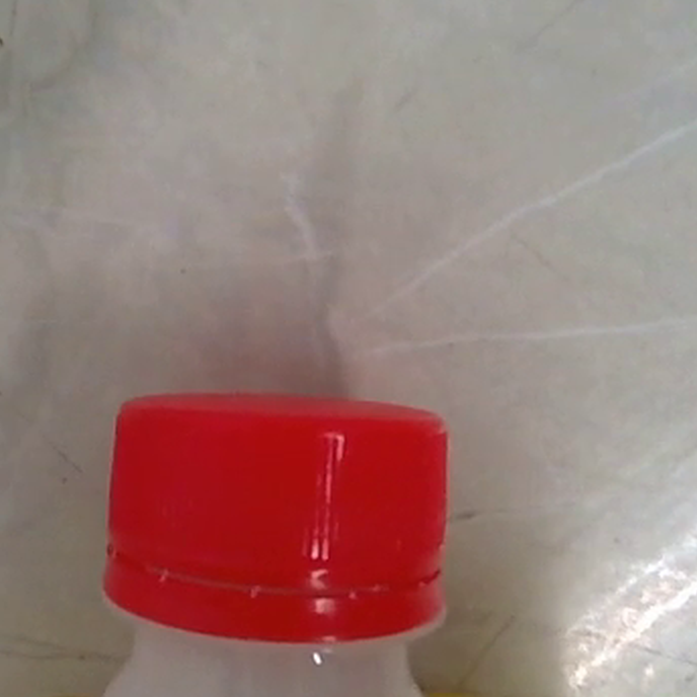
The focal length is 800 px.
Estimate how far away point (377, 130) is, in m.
0.081
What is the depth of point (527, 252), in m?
0.082
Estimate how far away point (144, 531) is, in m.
0.070
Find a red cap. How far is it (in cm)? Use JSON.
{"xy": [278, 505], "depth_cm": 6.5}
